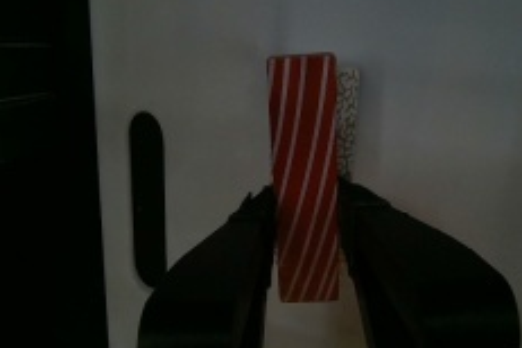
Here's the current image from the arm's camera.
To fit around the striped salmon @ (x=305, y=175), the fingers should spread 0.9in.
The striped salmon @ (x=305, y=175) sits 5.1in from the camera.
